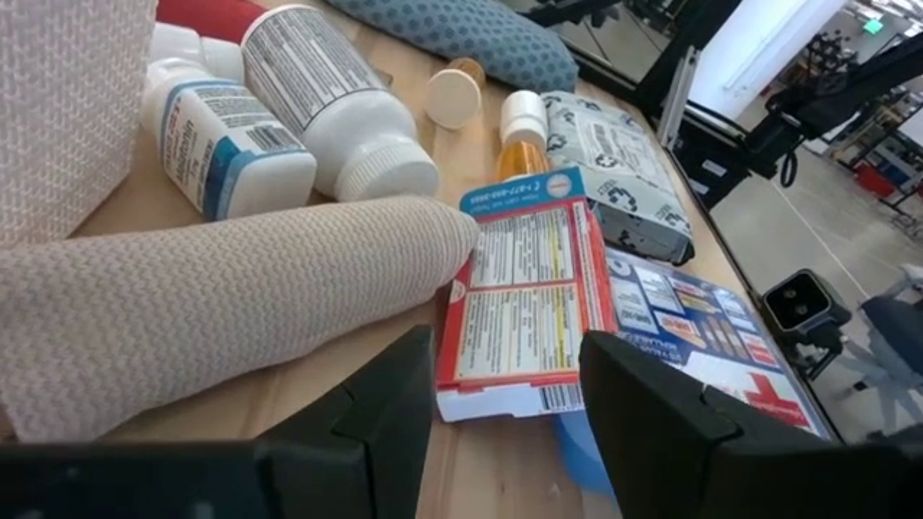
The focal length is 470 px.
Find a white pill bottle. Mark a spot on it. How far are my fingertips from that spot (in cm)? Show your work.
Where the fingertips would meet: pixel (509, 346), depth ≈ 11.0 cm
White pill bottle: pixel (238, 165), depth ≈ 18.1 cm
Forward = object depth - fingertip depth = 18.1 - 11.0 = 7.1 cm
Right of the fingertips ≈ -9.9 cm
Down from the fingertips ≈ -5.8 cm
Total distance = √(forward² + right² + down²) = √(7.1² + (-9.9)² + (-5.8)²) = 13.5 cm
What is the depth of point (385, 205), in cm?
20.4
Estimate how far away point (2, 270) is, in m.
0.118
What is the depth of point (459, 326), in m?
0.218
